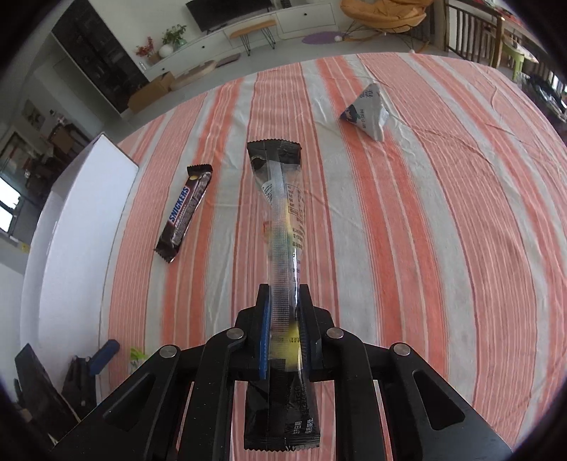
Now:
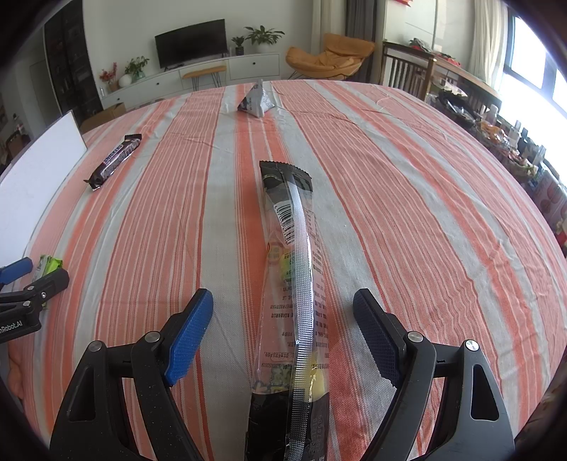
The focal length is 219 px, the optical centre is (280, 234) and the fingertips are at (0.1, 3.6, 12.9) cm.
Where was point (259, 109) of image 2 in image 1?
[378, 129]
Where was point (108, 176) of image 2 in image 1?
[182, 238]
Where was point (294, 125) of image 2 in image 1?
[428, 165]
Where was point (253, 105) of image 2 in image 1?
[368, 121]
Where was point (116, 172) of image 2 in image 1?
[190, 231]
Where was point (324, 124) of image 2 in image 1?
[459, 165]
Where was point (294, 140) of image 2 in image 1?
[434, 206]
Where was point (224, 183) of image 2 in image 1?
[361, 298]
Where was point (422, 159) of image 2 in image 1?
[546, 231]
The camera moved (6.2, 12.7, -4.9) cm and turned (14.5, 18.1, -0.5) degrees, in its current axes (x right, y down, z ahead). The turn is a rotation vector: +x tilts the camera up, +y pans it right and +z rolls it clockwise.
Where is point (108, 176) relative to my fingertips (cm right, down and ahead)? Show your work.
In image 1: (182, 238)
Lens distortion: too large to triangulate
Estimated depth ≈ 21.3 cm
Right of the camera ≈ -22.4 cm
Down from the camera ≈ -7.7 cm
From the fingertips = (right, down, depth) - fingertips = (-22.4, -7.7, 21.3) - (0.1, 3.6, 12.9) = (-22.5, -11.3, 8.4) cm
If I closed now, would that point be between the fingertips? no
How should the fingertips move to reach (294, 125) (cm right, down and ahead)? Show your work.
In image 1: (428, 165)
Lens distortion: significant, but it mostly cancels in the depth
Without the rotation = (428, 165) rotated by (-14.5, -18.1, 0.5) degrees = (339, 229)
Shift in y = 229 - 125 = 104 px
Pixels from centre = 229 - 234 = -5 px
Depth = (focal length × move down - pixels from centre × move ahead) / shift = (219 × 12.7 - (-5) × (-4.9)) / 104 = (2781.3 - 24.5) / 104 = 2756.8 / 104 = 26.5 cm
Right of the camera ≈ 1.9 cm
Down from the camera ≈ -14.6 cm
From the fingertips = (right, down, depth) - fingertips = (1.9, -14.6, 26.5) - (0.1, 3.6, 12.9) = (1.8, -18.2, 13.6) cm
If I closed now, would that point be between the fingertips? no
